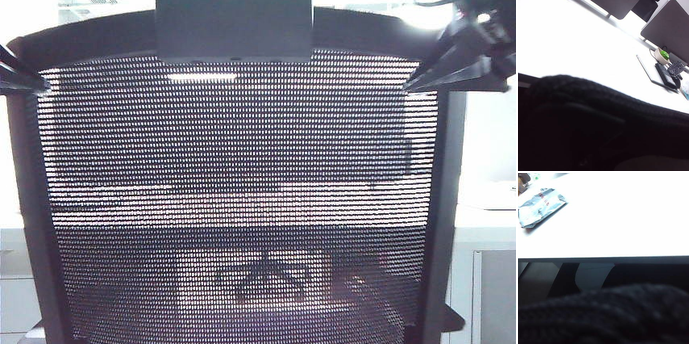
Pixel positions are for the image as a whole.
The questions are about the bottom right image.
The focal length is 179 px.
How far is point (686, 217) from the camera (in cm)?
37.5
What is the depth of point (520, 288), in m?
2.350
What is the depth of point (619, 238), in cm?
44.2
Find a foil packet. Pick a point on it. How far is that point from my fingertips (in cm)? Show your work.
Where the fingertips would meet: at (582, 335), depth: about 9.6 cm
Foil packet: at (540, 206), depth: about 80.1 cm
Ahead = object depth - fingertip depth = 80.1 - 9.6 = 70.5 cm
Right of the fingertips: about -25.4 cm
Down from the fingertips: about -30.0 cm
Distance = sqrt(ahead^2 + right^2 + down^2) = sqrt(70.5^2 + (-25.4)^2 + (-30.0)^2) = 80.7 cm
